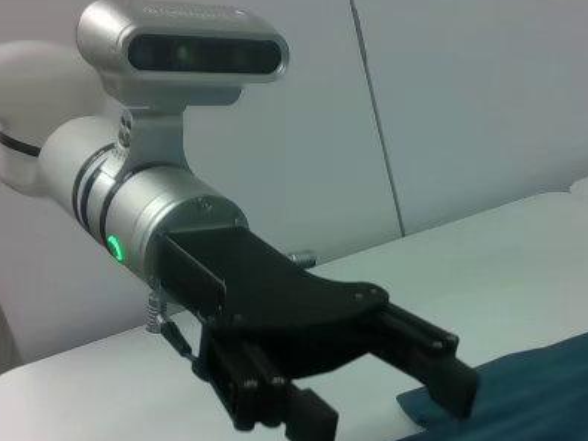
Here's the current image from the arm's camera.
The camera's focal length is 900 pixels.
Q: Tell me the distance between the camera and pixel x=573, y=17. (in inches) Answer in JSON.
A: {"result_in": 36.8}
Q: Estimate the real-world distance between pixel x=563, y=246 and pixel x=61, y=411. (in inches) Answer in JSON.
A: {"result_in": 17.6}
Q: Estimate the extra distance from the camera to pixel x=235, y=173 compared with pixel x=413, y=301. (in inches) Answer in JSON.
A: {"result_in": 5.2}
Q: Pixel x=61, y=411 or pixel x=112, y=306, which one's closer? Answer in JSON.
A: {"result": "pixel x=61, y=411"}
